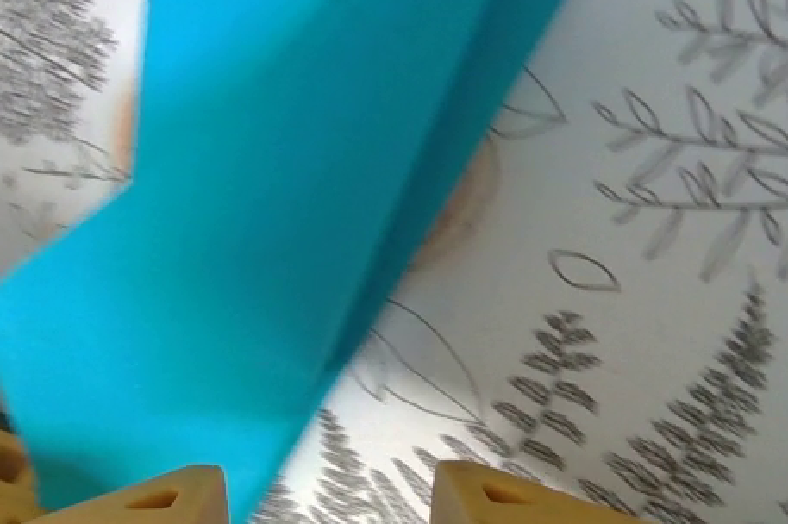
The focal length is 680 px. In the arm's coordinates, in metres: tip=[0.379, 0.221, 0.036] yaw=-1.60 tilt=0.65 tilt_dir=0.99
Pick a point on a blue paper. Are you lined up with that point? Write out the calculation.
Blue paper: at (337, 49)
Going straight down, the gripper lands at: (399, 443)
Offset right in the image: about -0.007 m
Offset up in the image: about 0.062 m
Image right, in the arm's axes = (cos(yaw), sin(yaw)) = (cos(-1.60), sin(-1.60)) = (-0.029, -1.000)
Image up, in the arm's axes = (-sin(yaw), cos(yaw)) = (1.000, -0.029)
Move = offset right * image right + offset up * image up = -0.007 * (-0.029, -1.000) + 0.062 * (1.000, -0.029) = (0.062, 0.005) m
New position = tip + move = (0.379, 0.221) + (0.062, 0.005) = (0.441, 0.226) m
Length of the move = sqrt(0.062^2 + 0.005^2) = 0.062 m
Lined up (within 0.02 m)? 0.062 >= 0.02, so no
